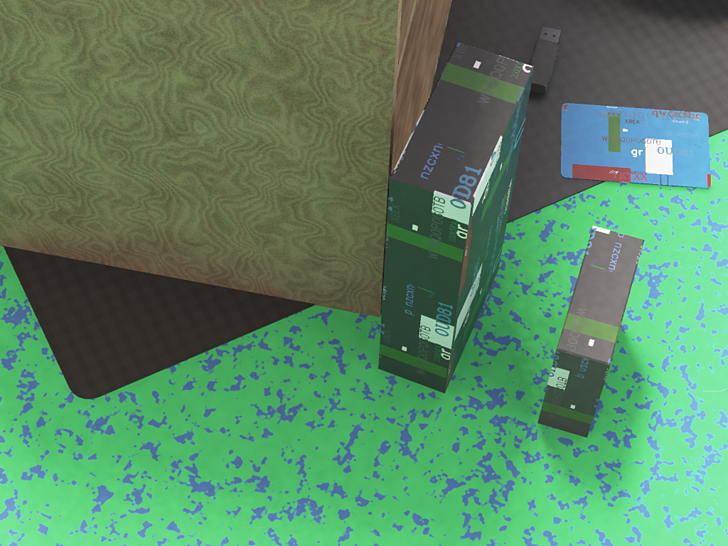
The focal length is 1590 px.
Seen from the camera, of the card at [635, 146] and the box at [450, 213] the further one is the card.
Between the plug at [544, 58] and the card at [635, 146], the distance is 7.7cm.
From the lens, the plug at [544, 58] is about 94.4cm away.
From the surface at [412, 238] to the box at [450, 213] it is 3.4cm.
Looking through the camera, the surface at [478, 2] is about 97.8cm away.
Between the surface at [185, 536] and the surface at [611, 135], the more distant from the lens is the surface at [611, 135].
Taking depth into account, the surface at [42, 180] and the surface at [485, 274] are 23.2cm apart.
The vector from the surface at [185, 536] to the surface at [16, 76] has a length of 23.9cm.
